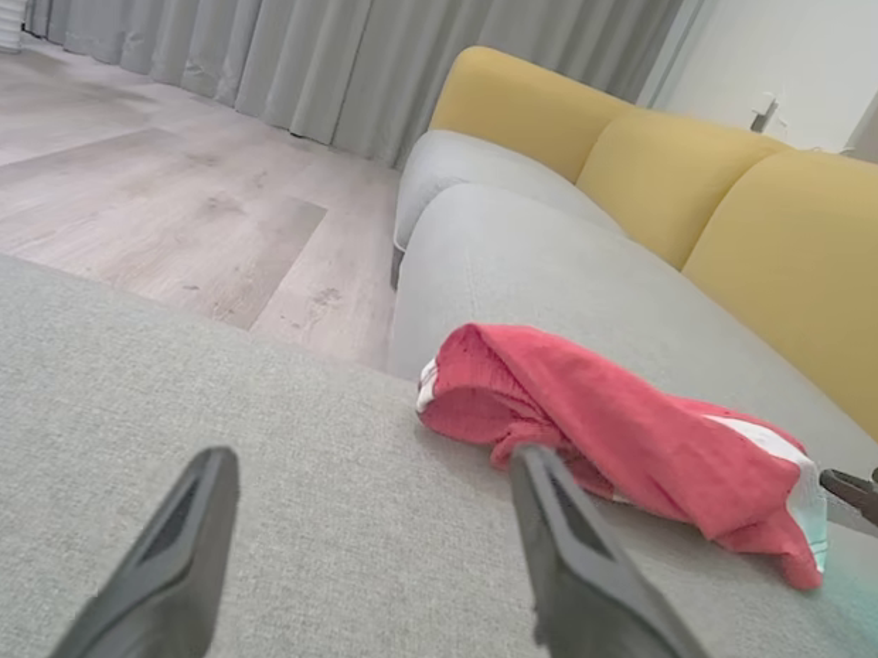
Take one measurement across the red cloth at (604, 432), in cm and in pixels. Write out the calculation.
Real size ≈ 19.0 cm
Endpoints: (435, 365), (786, 505)
Size in pixels = √((786 - 435)² + (505 - 365)²) = 378 px
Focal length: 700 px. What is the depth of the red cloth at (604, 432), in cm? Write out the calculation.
Depth = focal length × real size / size in pixels = 700 × 19.0 / 378 = 35.2 cm
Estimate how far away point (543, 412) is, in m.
0.337
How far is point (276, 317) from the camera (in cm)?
140.9
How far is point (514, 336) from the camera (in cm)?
33.0
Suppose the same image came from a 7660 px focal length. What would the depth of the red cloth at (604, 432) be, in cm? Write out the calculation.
Depth = focal length × real size / size in pixels = 7660 × 19.0 / 378 = 385.0 cm
